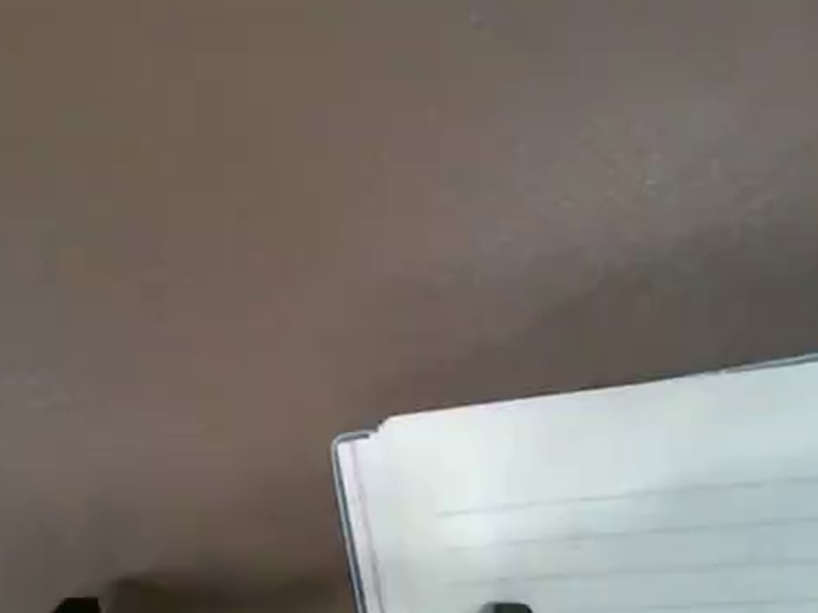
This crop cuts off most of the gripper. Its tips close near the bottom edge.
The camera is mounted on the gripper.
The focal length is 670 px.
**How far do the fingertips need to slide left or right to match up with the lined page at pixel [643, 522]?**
Right: 7.3 centimeters

